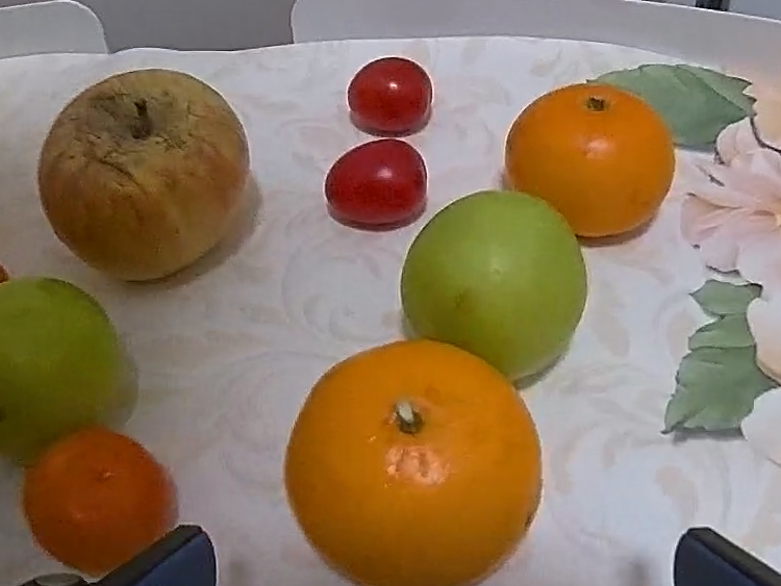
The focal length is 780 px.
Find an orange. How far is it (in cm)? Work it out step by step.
Location: (414, 448)
Edge pixels: (357, 355), (471, 584)
Apparent size = sqrt((471 - 357)^2 + (584 - 355)^2) = 256 px
Real size ≈ 5.8 cm
Depth = focal length * real size / apparent size = 780 * 5.8 / 256 = 17.7 cm
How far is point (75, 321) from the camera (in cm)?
19.7
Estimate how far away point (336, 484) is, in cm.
16.5
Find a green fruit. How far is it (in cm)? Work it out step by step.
Location: (495, 274)
Edge pixels: (415, 238), (582, 315)
Apparent size = sqrt((582 - 415)^2 + (315 - 238)^2) = 184 px
Real size ≈ 5.0 cm
Depth = focal length * real size / apparent size = 780 * 5.0 / 184 = 21.2 cm
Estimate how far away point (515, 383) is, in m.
0.229
